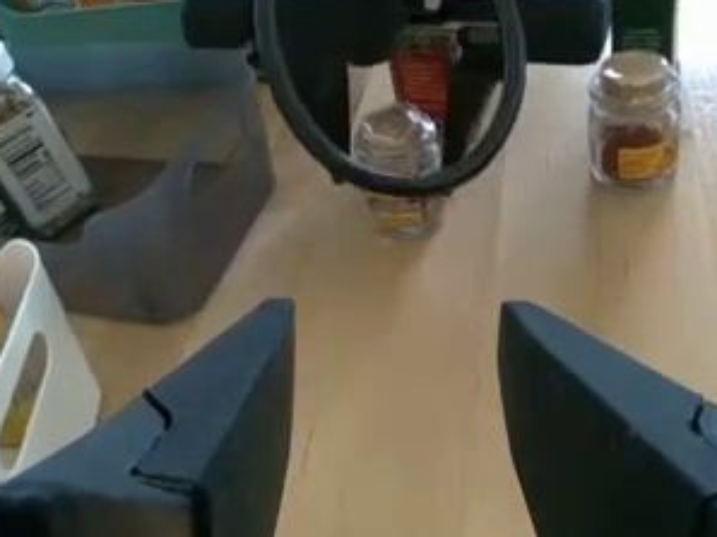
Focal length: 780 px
Q: In a left-right mirrored copy of this photo, which side shows the jar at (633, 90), left or right?
A: left
Q: Which side should I shove the jar from, left or right, so it slides out of the frame across the closer side edge?
A: left
